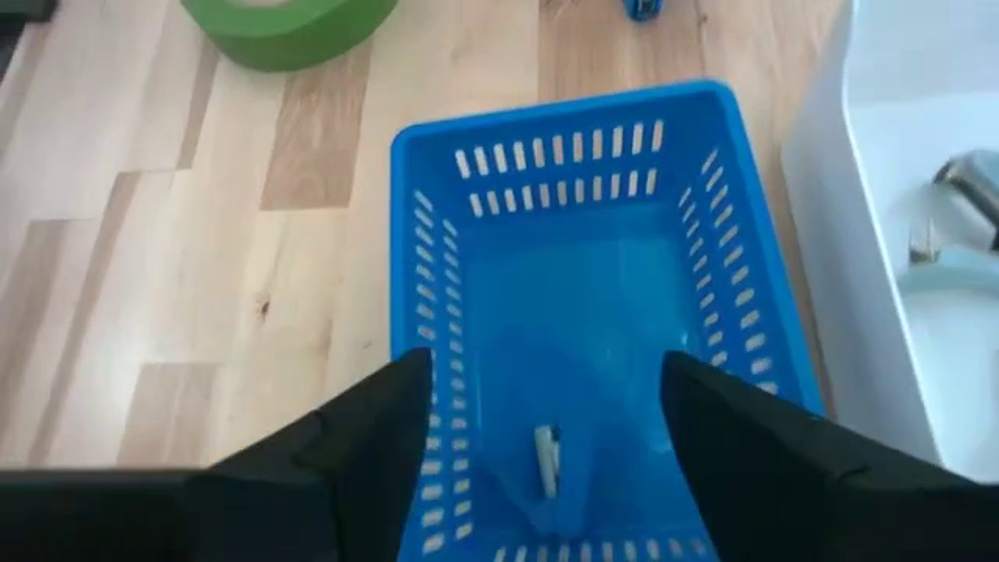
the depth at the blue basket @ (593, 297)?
Approx. 0.200 m.
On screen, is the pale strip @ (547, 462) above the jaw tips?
No.
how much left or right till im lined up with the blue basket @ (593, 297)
0.025 m right.
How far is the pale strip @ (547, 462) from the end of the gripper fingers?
Approx. 0.073 m.
